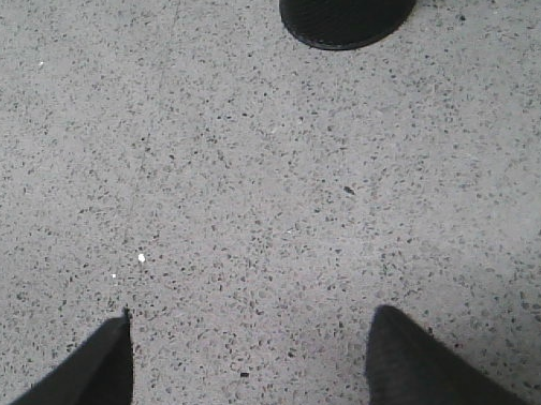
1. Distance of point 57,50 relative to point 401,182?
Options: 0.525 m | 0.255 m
0.255 m
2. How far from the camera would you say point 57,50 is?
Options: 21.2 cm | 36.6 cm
36.6 cm
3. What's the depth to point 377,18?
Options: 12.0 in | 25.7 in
12.0 in
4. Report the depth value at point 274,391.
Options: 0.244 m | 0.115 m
0.244 m
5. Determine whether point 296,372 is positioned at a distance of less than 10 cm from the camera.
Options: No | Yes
No
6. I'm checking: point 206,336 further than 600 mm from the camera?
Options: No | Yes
No
